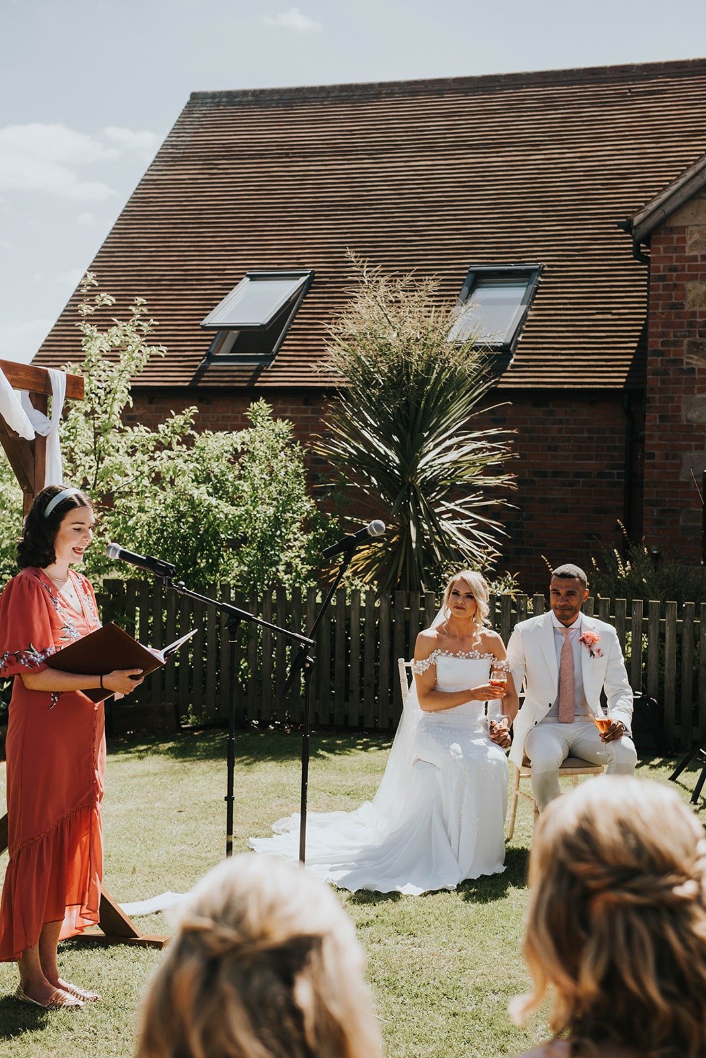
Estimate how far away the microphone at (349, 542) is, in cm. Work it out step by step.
Edges: (322, 556), (384, 524)
True size across the line of sight ≈ 33.8 cm
Size in the image = √((384 − 322)² + (556 − 524)²) = 70 px
Focal length ≈ 1080 px
Distance from the camera = focal length × true size / size in the image = 1080 × 33.8 / 70 = 521.5 cm
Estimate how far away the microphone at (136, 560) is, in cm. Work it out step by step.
Edges: (106, 548), (175, 573)
True size across the line of sight ≈ 32.0 cm
Size in the image = √((175 − 106)² + (573 − 548)²) = 73 px
Distance from the camera = focal length × true size / size in the image = 1080 × 32.0 / 73 = 473.4 cm
